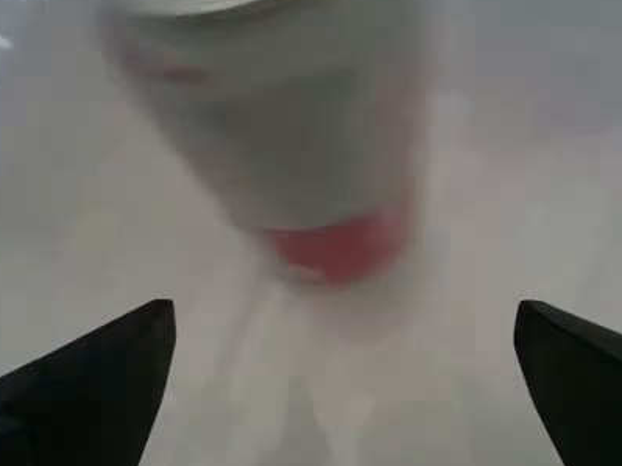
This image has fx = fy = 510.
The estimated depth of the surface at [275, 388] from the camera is 177 mm.
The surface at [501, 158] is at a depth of 197 mm.
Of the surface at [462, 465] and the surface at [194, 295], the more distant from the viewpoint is the surface at [194, 295].
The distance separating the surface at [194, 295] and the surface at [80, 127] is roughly 103 mm.
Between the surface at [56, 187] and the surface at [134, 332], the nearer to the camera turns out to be the surface at [134, 332].
